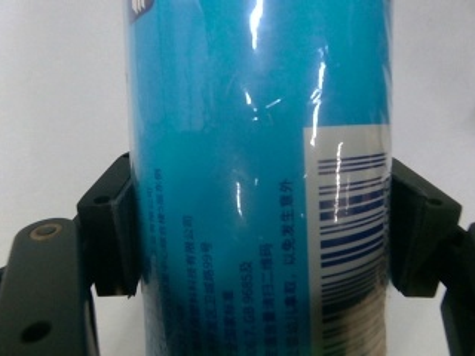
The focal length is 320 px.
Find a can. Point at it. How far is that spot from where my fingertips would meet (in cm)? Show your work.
Where the fingertips would meet: pixel (247, 164), depth ≈ 10.8 cm
Can: pixel (260, 76), depth ≈ 6.1 cm
Ahead = object depth - fingertip depth = 6.1 - 10.8 = -4.7 cm
Right of the fingertips ≈ 0.0 cm
Down from the fingertips ≈ -1.5 cm
Distance = √(ahead² + right² + down²) = √((-4.7)² + 0.0² + (-1.5)²) = 4.9 cm
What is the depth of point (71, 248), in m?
0.067
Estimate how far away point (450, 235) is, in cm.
7.7
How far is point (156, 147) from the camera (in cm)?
7.0
